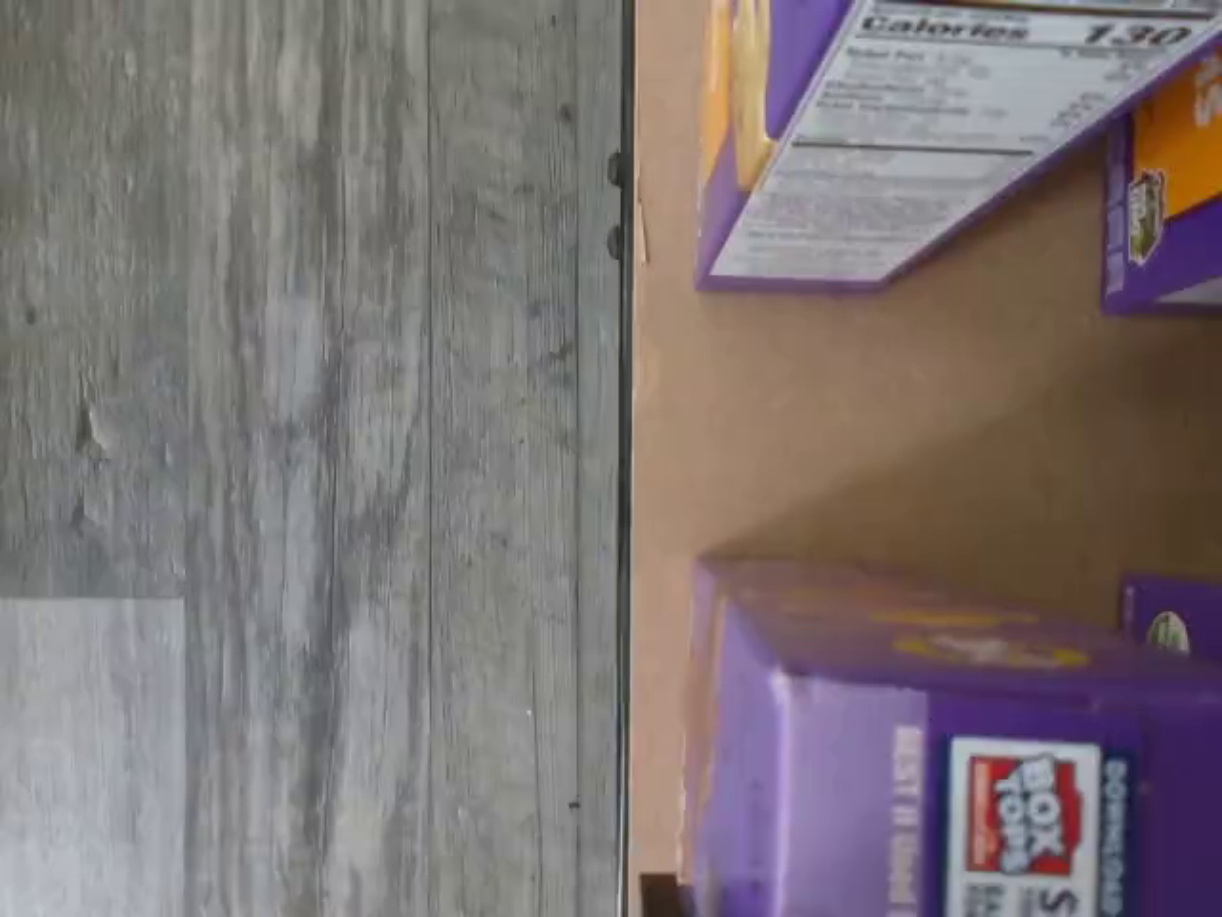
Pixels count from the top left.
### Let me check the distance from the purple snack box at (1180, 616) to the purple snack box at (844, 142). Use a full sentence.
The estimated distance from the purple snack box at (844, 142) to the purple snack box at (1180, 616) is 16.0 cm.

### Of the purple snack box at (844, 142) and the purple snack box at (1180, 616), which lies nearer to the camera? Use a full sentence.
Looking at the purple snack box at (844, 142) and the purple snack box at (1180, 616), what sits nearer the lens is the purple snack box at (844, 142).

